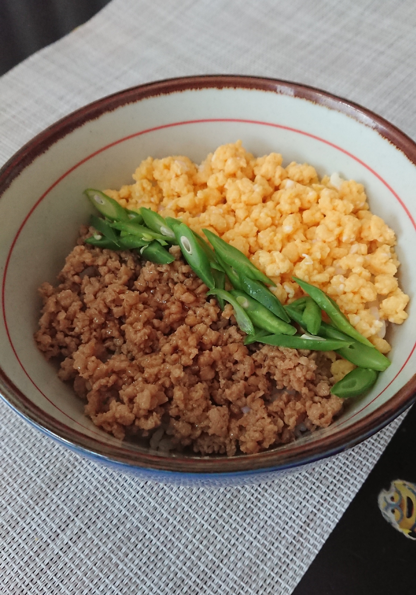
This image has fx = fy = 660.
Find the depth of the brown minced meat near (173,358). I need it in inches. 9.3 in.
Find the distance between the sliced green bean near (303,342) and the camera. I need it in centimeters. 23.8 cm.
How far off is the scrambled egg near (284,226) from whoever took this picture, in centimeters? 25.7 cm.
